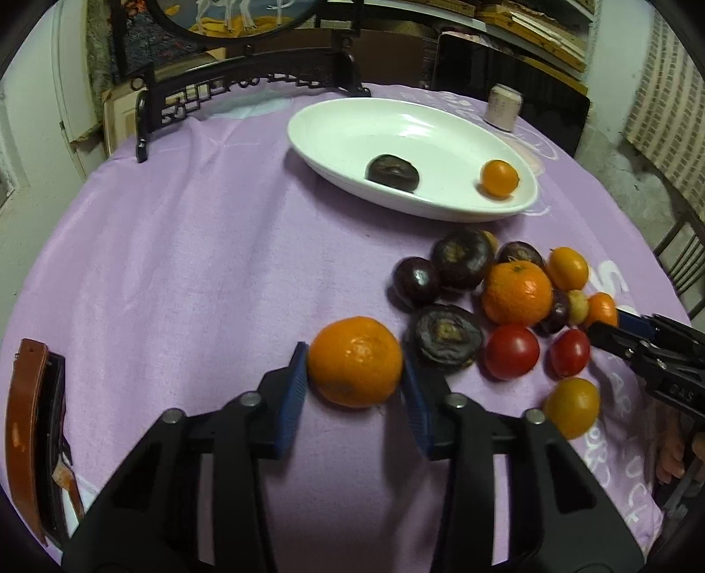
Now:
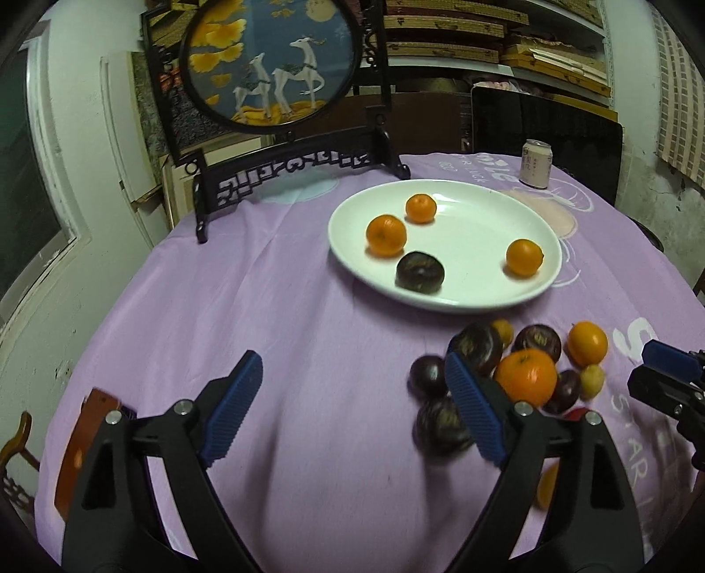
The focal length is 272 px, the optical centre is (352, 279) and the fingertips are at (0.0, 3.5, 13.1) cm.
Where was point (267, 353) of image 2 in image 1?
[216, 260]
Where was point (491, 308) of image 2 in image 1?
[473, 215]
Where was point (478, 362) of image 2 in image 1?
[472, 266]
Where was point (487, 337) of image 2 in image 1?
[478, 240]
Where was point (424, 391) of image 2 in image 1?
[410, 300]
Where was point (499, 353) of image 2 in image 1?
[490, 261]
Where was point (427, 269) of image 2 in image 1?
[402, 171]
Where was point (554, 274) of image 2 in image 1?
[532, 198]
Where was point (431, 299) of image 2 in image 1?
[410, 196]
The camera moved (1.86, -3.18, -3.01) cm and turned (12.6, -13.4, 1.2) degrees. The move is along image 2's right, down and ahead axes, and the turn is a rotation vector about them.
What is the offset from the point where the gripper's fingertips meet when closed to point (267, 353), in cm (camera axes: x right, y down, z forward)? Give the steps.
Match in image 1: (216, 260)
Lens distortion: too large to triangulate
Depth ≈ 20.3 cm
Right of the camera ≈ -6.8 cm
Down from the camera ≈ 5.9 cm
From the fingertips = (right, down, depth) - fingertips = (-6.8, 5.9, 20.3) - (0.0, 3.5, 13.1) = (-6.8, 2.4, 7.2) cm
Would the fingertips close on that exact spot? no
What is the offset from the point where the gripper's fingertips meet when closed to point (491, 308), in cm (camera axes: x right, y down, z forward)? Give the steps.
Match in image 1: (473, 215)
Lens distortion: large, but it has little effect on this depth
Without the rotation = (473, 215) rotated by (-12.6, 13.4, -1.2) degrees = (553, 268)
Parallax in x = 553 - 491 = 62 px
Pixels from centre = 553 - 352 = 201 px
Depth = (focal length * move right - pixels from centre * move ahead) / parallax = (272 * 1.86 - 201 * (-3.01)) / 62 = (505.92 - (-605.01)) / 62 = 1110.93 / 62 = 17.9 cm
Right of the camera ≈ 10.2 cm
Down from the camera ≈ 2.1 cm
From the fingertips = (right, down, depth) - fingertips = (10.2, 2.1, 17.9) - (0.0, 3.5, 13.1) = (10.2, -1.4, 4.8) cm
Would the fingertips close on that exact spot? no
